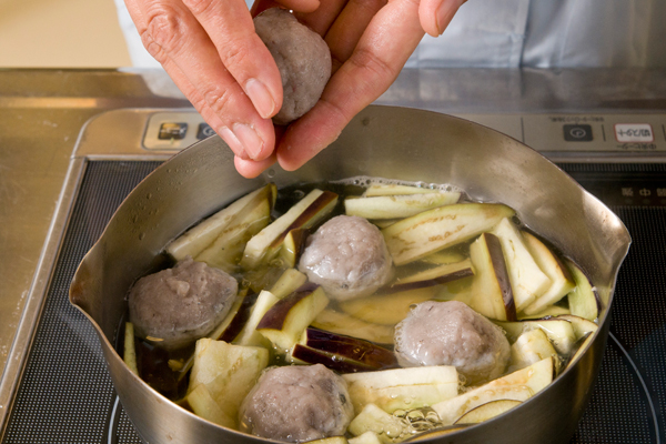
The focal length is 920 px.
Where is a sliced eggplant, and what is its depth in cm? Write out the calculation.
Pixel: (441, 229)
Edges: (387, 245), (510, 208)
Apparent size = √((510 - 387)² + (245 - 208)²) = 128 px
True size ≈ 5.7 cm
Depth = focal length × true size / apparent size = 920 × 5.7 / 128 = 41.0 cm
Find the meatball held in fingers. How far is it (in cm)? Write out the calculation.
Pixel: (294, 61)
Edges: (279, 8), (309, 110)
Apparent size = √((309 - 279)² + (110 - 8)²) = 106 px
True size ≈ 4.0 cm
Depth = focal length × true size / apparent size = 920 × 4.0 / 106 = 34.7 cm
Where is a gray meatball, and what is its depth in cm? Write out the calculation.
Pixel: (452, 340)
Edges: (396, 325), (508, 355)
Apparent size = √((508 - 396)² + (355 - 325)²) = 116 px
True size ≈ 4.5 cm
Depth = focal length × true size / apparent size = 920 × 4.5 / 116 = 35.7 cm
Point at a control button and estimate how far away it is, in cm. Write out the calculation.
Pixel: (634, 132)
Edges: (615, 131), (653, 133)
Apparent size = √((653 - 615)² + (133 - 131)²) = 38 px
True size ≈ 1.9 cm
Depth = focal length × true size / apparent size = 920 × 1.9 / 38 = 46.0 cm
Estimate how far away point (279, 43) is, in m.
0.340
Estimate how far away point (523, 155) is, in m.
0.393
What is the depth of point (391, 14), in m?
0.380
